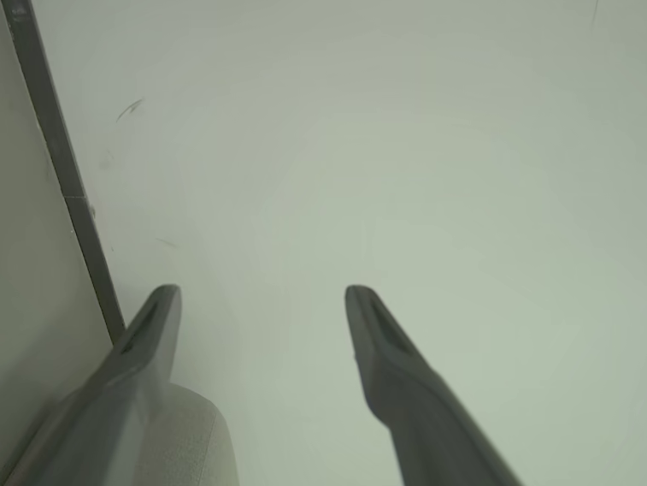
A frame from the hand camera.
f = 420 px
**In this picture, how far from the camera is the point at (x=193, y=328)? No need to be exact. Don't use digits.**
Ninety-four centimetres.

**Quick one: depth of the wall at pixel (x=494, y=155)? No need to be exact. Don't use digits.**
Seventy-four centimetres.

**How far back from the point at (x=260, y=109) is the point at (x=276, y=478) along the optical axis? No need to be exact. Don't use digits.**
Fifty-six centimetres.

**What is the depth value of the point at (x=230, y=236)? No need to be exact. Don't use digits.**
Eighty-two centimetres.

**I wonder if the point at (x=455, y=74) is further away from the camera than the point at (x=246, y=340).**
Nope.

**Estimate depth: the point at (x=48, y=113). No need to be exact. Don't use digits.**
Sixty-seven centimetres.

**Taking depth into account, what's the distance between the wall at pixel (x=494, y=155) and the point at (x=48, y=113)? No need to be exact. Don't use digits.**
Seventy-eight centimetres.

